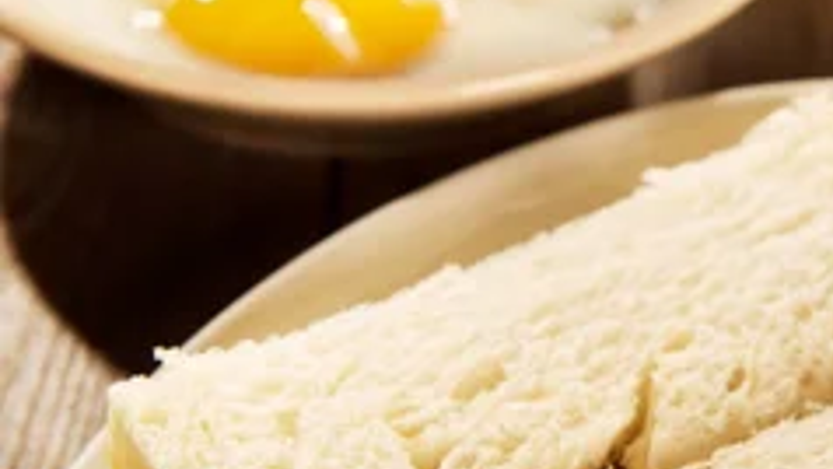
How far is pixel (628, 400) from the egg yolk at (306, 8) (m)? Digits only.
0.084
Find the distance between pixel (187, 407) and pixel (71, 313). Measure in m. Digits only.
0.059
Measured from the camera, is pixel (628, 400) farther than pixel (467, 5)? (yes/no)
no
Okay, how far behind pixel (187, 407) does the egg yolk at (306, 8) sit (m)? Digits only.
0.069
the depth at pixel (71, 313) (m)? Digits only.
0.411
